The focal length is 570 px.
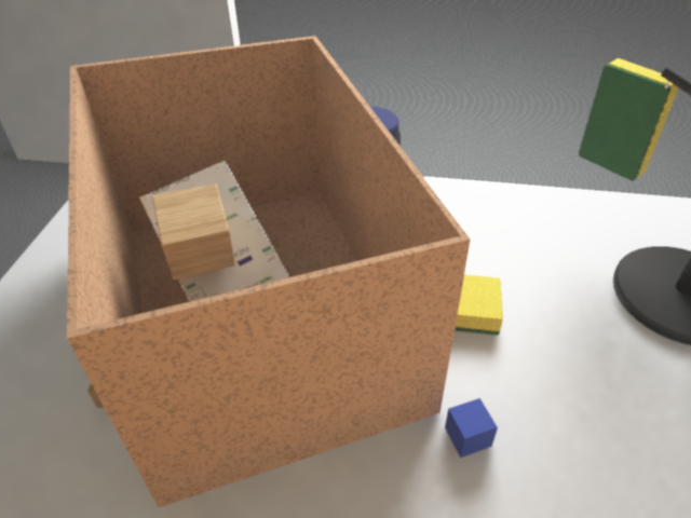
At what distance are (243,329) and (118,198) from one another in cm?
38.0

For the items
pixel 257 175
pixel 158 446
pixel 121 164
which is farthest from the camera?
pixel 257 175

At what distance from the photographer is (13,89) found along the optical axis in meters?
1.816

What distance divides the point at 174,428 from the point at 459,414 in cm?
24.0

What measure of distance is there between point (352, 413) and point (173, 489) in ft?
0.514

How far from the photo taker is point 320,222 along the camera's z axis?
75.4 centimetres

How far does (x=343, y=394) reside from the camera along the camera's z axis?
0.468m

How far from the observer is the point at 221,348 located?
1.259ft

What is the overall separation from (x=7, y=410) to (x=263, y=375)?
11.86 inches

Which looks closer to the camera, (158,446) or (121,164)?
(158,446)

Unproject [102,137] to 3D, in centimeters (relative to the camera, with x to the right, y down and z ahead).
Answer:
(-27.1, -13.6, 65.5)

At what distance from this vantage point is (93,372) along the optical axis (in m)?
0.360

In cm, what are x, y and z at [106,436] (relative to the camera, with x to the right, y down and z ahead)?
(-21.8, 16.2, 53.5)

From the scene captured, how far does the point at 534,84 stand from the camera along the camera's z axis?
7.912 ft

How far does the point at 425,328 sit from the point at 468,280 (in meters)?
0.209

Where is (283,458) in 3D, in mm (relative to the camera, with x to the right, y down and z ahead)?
(-54, 173, 501)

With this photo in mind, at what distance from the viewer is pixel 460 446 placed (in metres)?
0.501

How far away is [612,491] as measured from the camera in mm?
482

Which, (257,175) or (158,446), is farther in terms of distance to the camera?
(257,175)

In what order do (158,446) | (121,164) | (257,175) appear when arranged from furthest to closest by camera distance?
(257,175)
(121,164)
(158,446)

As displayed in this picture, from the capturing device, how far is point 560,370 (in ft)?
1.891

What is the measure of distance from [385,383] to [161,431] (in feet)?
0.582

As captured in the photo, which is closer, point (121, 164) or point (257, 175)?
point (121, 164)
